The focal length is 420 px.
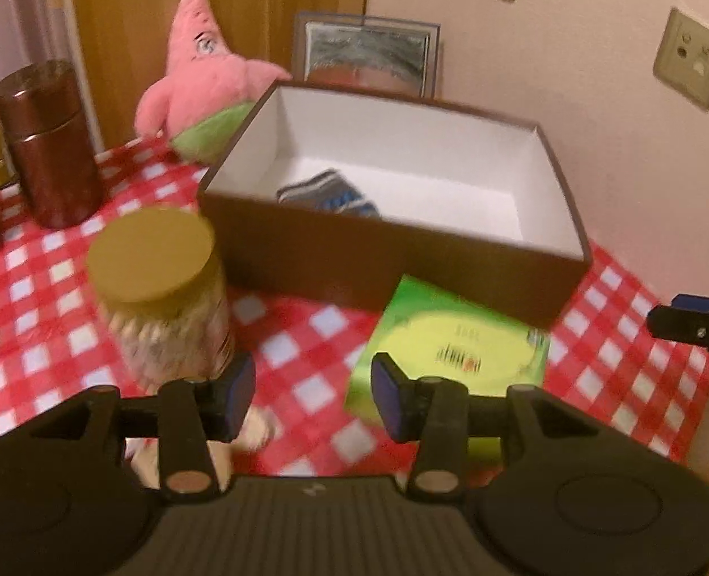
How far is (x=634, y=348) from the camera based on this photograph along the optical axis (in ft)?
1.352

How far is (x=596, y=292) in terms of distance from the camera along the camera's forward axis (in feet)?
1.521

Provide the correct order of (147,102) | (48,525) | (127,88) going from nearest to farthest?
(48,525), (147,102), (127,88)

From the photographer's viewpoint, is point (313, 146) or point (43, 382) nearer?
point (43, 382)

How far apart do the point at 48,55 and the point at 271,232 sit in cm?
129.2

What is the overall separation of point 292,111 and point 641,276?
52.4 centimetres

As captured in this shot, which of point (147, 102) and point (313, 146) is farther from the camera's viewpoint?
point (313, 146)

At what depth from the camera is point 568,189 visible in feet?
1.293

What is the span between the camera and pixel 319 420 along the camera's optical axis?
337 millimetres

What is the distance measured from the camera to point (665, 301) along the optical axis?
18.15 inches

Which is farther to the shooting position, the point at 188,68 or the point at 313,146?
the point at 313,146

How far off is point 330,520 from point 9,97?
1.642 feet

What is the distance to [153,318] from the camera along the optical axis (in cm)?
25.6

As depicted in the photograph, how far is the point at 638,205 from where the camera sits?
45.1 centimetres

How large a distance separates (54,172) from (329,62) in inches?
16.57

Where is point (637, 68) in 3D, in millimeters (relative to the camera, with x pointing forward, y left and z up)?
(369, -346, 249)

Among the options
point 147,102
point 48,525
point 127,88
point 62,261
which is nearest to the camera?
point 48,525

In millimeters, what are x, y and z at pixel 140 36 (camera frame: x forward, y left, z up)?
(471, 299, 359)

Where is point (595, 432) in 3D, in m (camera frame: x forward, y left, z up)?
(0.074, -0.050, -0.030)

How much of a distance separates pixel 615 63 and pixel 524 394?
50.5 centimetres

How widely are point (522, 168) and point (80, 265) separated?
0.559 meters

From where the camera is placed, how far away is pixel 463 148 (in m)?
0.519

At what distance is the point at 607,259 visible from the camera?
0.506m
